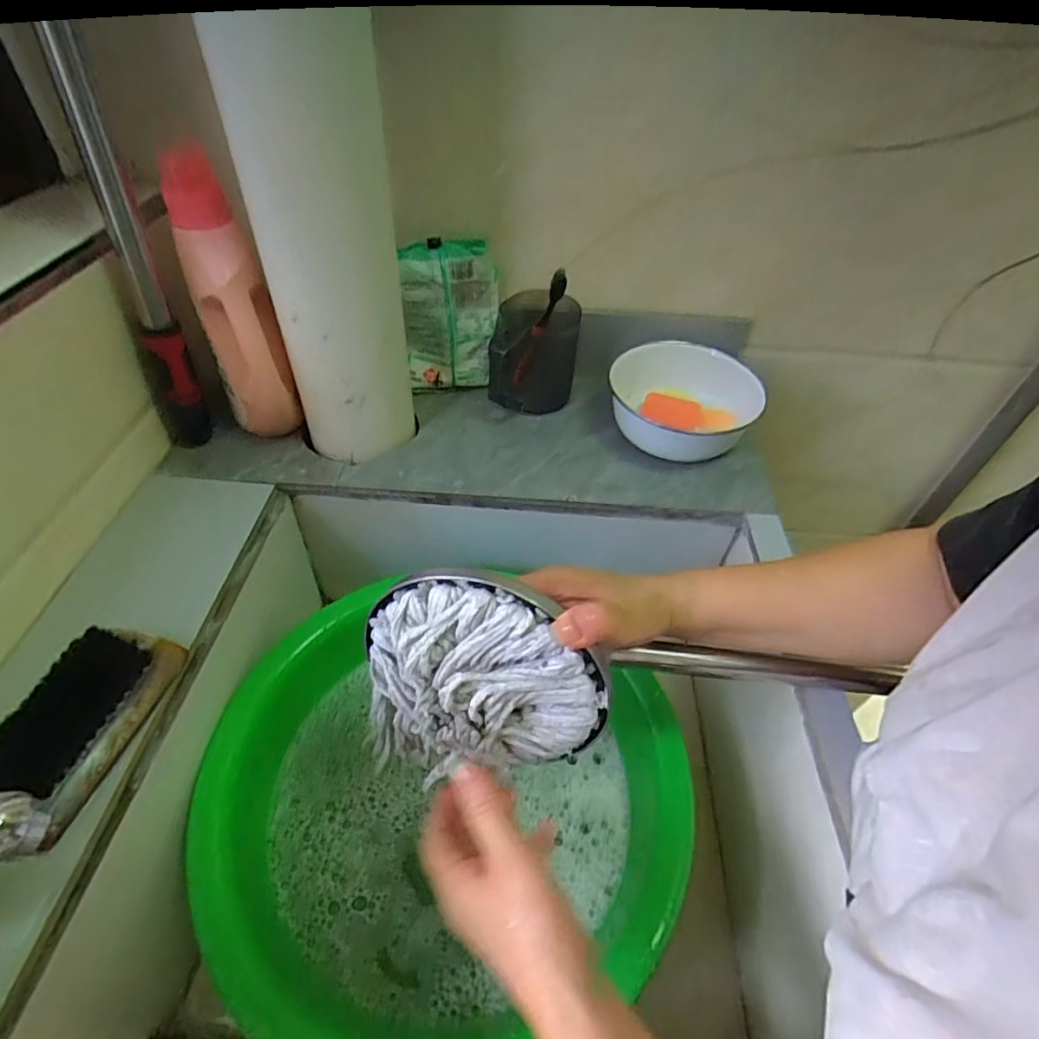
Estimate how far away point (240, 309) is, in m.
0.460
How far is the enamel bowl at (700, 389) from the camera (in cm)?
58.6
